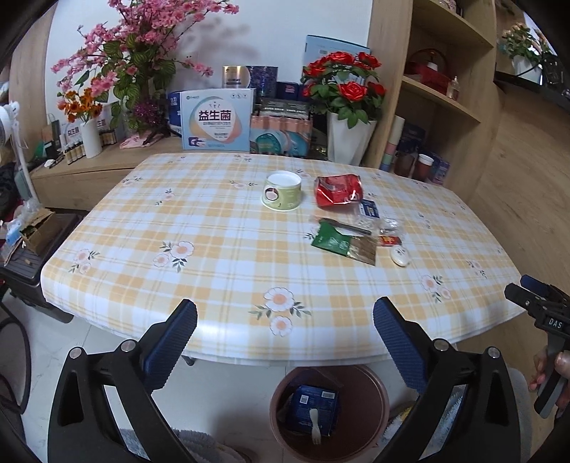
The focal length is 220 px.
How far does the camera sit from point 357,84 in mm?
498

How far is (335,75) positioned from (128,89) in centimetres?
88.0

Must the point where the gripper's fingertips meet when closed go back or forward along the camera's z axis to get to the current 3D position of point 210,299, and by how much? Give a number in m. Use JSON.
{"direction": "forward", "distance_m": 0.134}

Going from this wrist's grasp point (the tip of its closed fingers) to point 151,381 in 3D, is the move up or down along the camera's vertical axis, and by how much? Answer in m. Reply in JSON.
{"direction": "down", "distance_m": 0.018}

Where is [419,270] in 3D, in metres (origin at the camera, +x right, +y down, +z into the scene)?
(0.250, 0.063, 0.344)

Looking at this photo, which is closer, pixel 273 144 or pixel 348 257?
pixel 348 257

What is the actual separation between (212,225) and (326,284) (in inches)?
8.62

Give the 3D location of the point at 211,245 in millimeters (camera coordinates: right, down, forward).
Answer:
(-115, 14, 339)

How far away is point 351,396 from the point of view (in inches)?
18.49

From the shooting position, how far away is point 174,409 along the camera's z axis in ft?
1.502

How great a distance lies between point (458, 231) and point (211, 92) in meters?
0.897

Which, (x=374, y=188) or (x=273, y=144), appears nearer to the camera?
(x=374, y=188)

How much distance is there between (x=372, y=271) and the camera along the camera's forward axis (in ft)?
1.094

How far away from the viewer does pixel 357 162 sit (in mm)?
725

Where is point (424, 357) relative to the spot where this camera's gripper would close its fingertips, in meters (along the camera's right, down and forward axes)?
(0.051, 0.009, -0.072)

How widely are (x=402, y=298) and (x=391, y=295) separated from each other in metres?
0.021

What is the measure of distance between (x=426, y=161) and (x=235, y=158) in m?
0.712

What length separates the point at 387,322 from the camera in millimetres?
91

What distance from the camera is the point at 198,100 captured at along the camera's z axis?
623mm

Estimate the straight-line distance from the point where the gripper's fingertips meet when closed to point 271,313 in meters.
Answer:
0.146

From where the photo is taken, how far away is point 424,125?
83.8 centimetres

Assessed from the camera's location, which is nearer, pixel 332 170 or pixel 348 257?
pixel 348 257

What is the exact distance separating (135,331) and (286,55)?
1.071 m

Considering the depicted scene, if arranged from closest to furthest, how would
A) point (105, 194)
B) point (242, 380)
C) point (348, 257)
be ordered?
point (348, 257)
point (242, 380)
point (105, 194)

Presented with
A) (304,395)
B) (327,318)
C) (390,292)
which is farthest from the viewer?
(304,395)

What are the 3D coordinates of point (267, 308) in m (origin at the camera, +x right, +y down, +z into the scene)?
(-0.021, 0.091, 0.266)

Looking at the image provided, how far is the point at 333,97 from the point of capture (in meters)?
0.560
